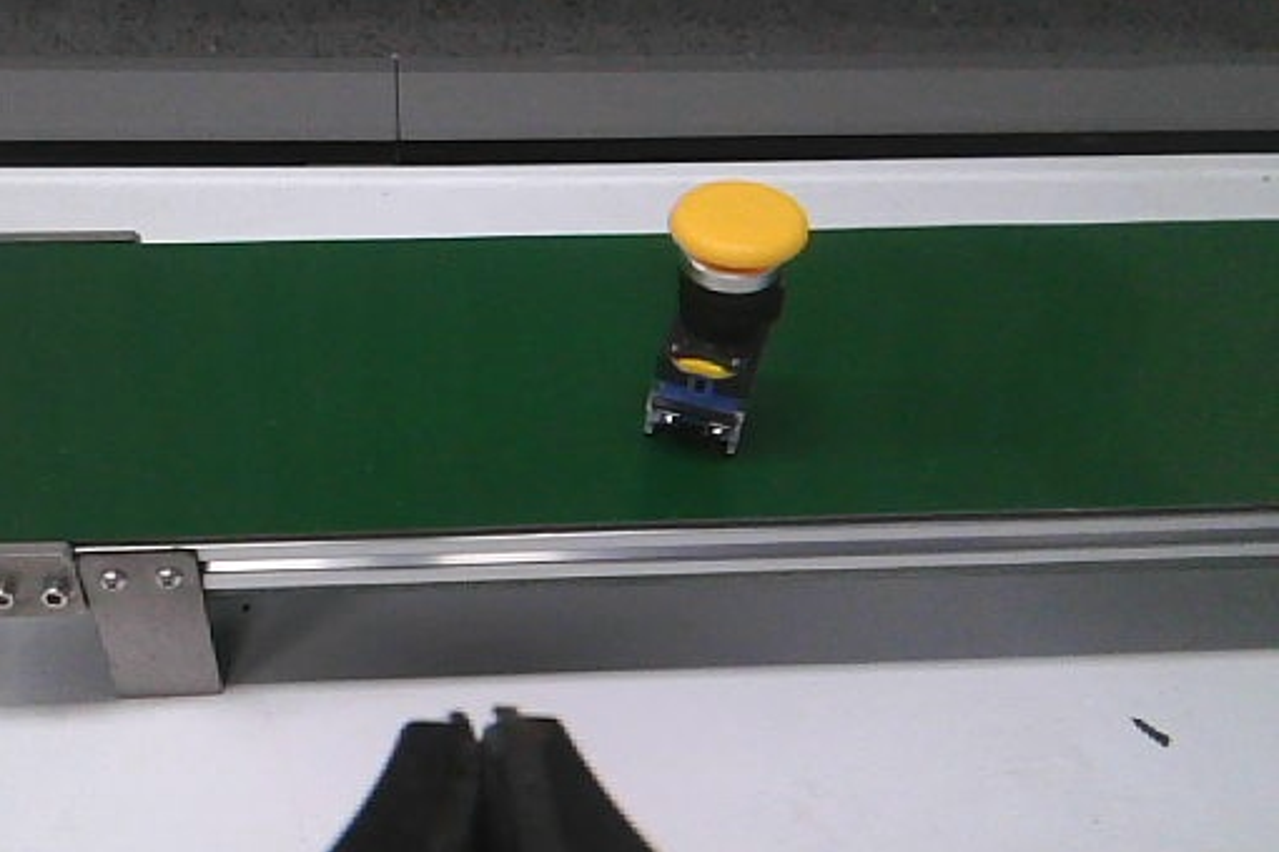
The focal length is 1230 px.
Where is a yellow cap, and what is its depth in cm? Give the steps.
Pixel: (731, 224)
Opposite edges: (670, 226), (808, 226)
Apparent span = 808 - 670 = 138 px
Real span ≈ 3.7 cm
Distance = focal length · real span / apparent span = 1230 · 3.7 / 138 = 33.0 cm
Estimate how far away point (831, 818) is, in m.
0.374
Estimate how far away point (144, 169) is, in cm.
61.0
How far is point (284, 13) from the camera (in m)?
0.558
